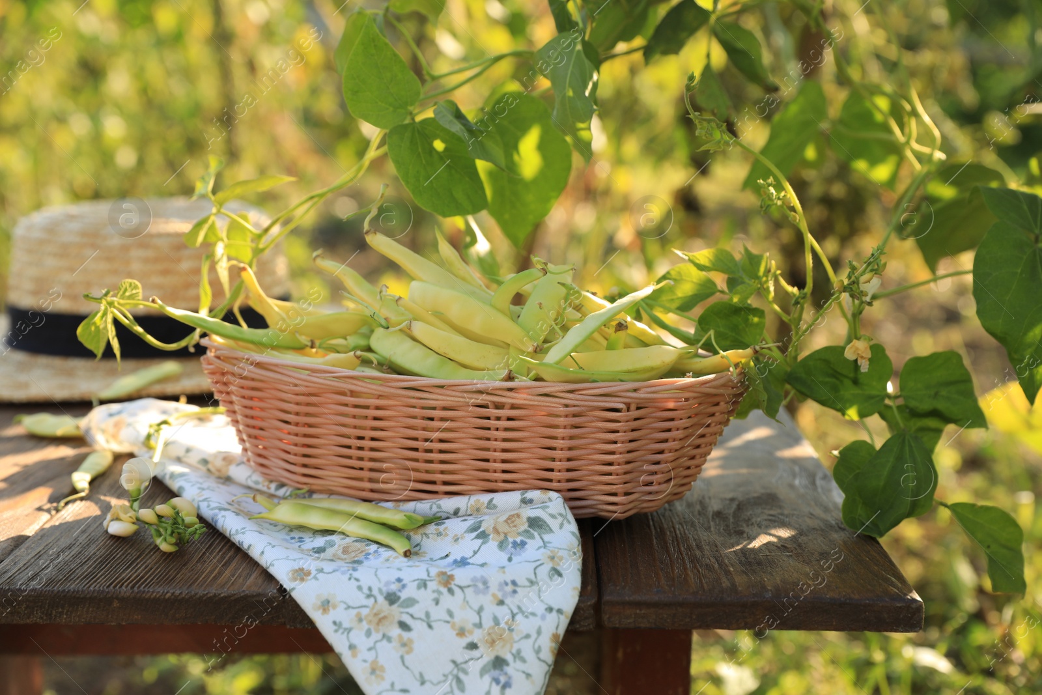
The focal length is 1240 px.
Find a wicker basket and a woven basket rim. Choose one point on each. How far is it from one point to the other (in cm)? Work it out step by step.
Wicker basket: pixel (473, 432), depth ≈ 73.7 cm
Woven basket rim: pixel (463, 383), depth ≈ 71.9 cm
Difference in the image plane ≈ 3.0 cm
Depth difference = 73.7 - 71.9 = 1.8 cm
Straight-line distance = √(difference in the image plane² + depth difference²) = √(3.0² + 1.8²) = 3.5 cm
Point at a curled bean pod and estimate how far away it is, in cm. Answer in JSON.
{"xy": [49, 424], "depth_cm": 97.0}
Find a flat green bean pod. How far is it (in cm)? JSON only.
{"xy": [336, 523], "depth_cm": 75.3}
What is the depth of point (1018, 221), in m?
0.757
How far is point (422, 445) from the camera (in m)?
0.747
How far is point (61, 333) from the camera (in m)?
1.092
